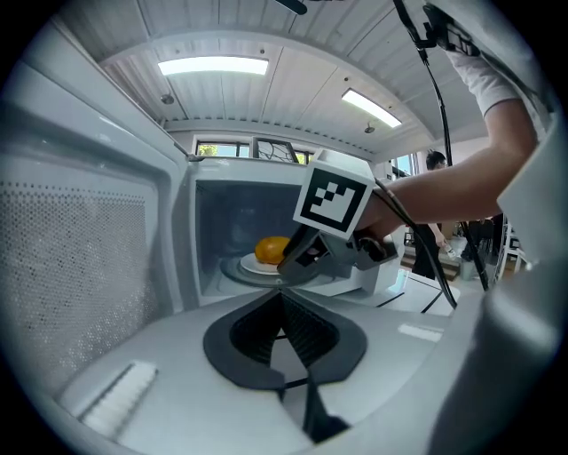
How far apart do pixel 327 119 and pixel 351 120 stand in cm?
51.0

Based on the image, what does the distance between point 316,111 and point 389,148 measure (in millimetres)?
2306

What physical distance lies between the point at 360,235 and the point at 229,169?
0.645 feet

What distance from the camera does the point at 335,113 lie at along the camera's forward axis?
1.997 metres

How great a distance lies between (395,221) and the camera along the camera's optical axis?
0.137 meters

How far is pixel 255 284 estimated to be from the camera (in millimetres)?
227

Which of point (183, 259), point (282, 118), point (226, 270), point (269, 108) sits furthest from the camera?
point (282, 118)

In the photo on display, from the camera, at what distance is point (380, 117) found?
4.695ft

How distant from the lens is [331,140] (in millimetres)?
2898

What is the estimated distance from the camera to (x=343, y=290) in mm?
254

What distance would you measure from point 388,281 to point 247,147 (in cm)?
332.8

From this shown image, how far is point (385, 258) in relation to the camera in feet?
0.500

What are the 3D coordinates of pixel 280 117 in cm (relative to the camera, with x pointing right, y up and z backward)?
(-6.6, 216.4, -226.7)

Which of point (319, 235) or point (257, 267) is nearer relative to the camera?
point (319, 235)

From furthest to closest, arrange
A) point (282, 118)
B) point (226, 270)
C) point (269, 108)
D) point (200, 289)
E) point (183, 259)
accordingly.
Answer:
1. point (282, 118)
2. point (269, 108)
3. point (226, 270)
4. point (200, 289)
5. point (183, 259)

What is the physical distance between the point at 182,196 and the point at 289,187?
0.526 ft

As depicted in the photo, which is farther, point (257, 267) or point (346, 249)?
point (257, 267)

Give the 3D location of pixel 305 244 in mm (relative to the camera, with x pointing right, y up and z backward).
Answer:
(29, -25, -171)

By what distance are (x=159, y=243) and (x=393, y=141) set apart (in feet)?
14.028

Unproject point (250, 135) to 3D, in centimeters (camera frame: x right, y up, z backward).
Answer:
(-68.8, 190.3, -248.4)

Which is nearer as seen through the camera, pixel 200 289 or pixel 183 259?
pixel 183 259

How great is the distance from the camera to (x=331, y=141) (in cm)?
290.3

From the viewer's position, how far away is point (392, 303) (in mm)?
216
